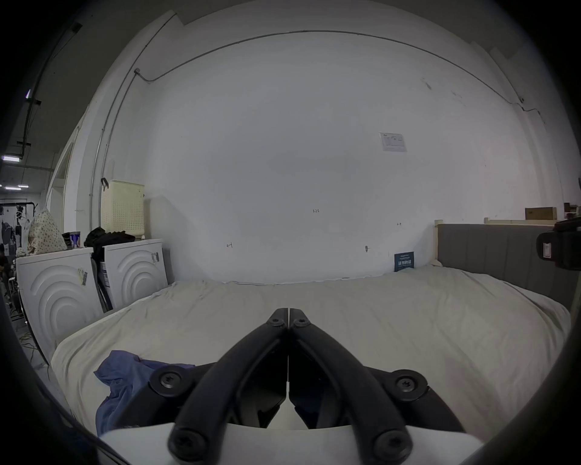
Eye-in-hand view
* **sensor-to-spot at pixel [300, 225] distance:** 1163 mm
* **straight-line distance the spot at pixel [395, 217] to the spot at pixel [246, 141]:** 1237 mm
* **the spot at pixel [358, 287] depth value:** 884 mm
